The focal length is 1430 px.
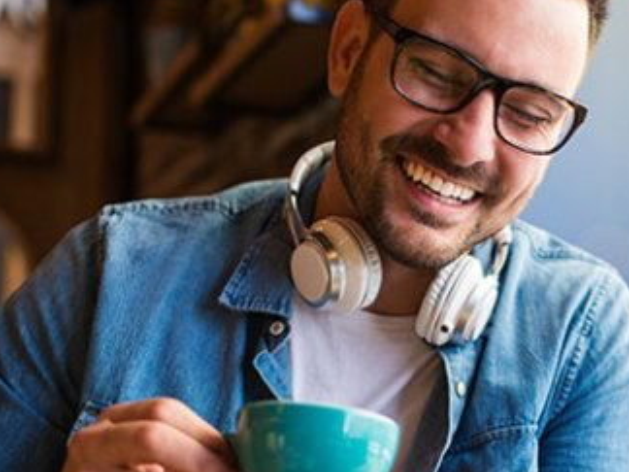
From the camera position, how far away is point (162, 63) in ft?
12.2

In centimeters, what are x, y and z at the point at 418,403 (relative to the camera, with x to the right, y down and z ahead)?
(10, 17, 142)

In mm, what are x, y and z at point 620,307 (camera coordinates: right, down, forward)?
(323, 75, 1491)

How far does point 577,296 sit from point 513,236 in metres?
0.11

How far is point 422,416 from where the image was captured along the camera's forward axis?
1.40 metres

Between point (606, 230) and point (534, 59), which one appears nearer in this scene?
point (534, 59)

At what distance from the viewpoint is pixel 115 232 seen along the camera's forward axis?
57.5 inches

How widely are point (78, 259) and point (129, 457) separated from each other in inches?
24.2

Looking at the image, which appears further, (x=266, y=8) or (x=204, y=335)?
(x=266, y=8)

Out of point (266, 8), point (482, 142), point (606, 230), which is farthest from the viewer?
point (266, 8)

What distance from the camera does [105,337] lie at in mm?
1388

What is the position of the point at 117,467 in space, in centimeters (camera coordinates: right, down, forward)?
(-12, 14, 89)

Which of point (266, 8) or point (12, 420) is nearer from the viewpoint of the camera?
point (12, 420)

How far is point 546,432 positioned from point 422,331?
0.16 meters

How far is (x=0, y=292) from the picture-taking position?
12.9ft

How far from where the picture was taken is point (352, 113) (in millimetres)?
1447

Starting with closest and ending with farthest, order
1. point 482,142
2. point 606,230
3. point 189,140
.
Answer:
point 482,142
point 606,230
point 189,140

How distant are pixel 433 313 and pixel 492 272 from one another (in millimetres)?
121

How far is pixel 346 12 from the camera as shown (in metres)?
1.57

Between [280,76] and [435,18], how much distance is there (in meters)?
1.43

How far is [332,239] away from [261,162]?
1771 mm

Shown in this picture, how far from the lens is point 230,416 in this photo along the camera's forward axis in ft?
4.51

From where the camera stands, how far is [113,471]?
0.89m
